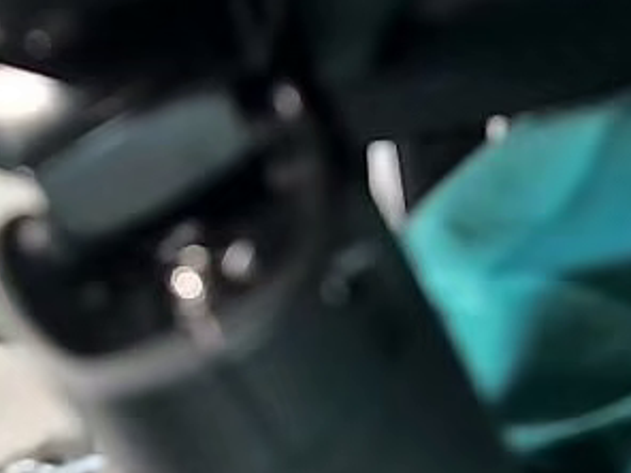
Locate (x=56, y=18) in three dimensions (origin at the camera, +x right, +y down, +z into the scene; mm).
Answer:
(-21, -17, 52)

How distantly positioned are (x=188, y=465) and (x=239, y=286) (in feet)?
0.062

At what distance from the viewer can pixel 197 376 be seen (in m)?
0.056

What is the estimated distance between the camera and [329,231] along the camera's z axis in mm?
57

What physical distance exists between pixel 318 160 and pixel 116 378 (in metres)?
0.027

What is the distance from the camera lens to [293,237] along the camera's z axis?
0.186 ft

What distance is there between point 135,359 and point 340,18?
3.5 cm

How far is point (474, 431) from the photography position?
6.6 centimetres

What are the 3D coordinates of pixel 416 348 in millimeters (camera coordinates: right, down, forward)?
(10, 11, 62)

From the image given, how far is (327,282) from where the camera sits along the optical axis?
0.186ft

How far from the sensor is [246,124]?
0.057m

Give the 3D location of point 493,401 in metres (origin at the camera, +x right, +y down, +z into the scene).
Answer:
(0.024, 0.022, 0.088)

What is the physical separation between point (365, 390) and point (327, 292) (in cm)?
1.1

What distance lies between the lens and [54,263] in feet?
0.206

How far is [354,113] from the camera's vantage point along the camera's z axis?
0.066 meters

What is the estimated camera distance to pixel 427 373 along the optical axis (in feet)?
0.207
